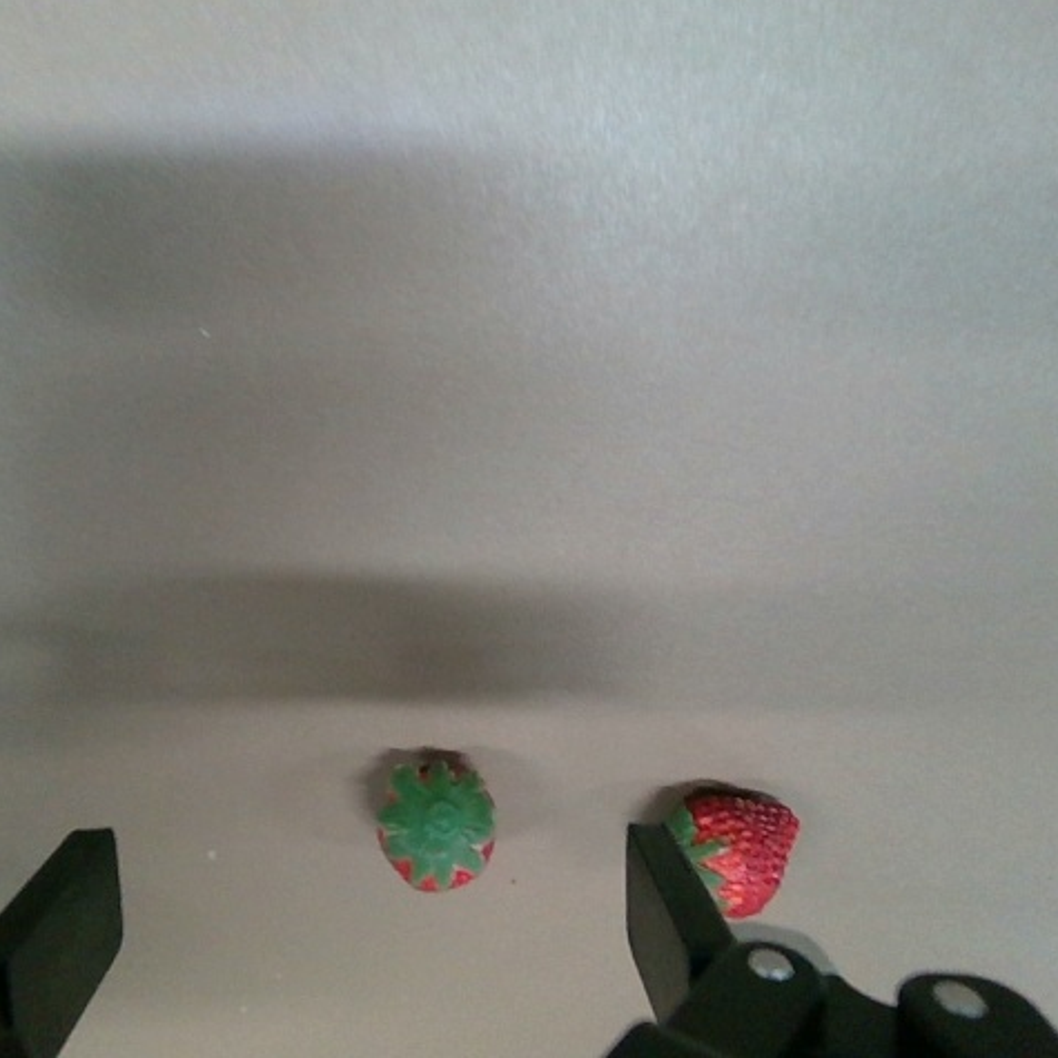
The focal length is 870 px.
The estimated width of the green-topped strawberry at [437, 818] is 0.029 m.
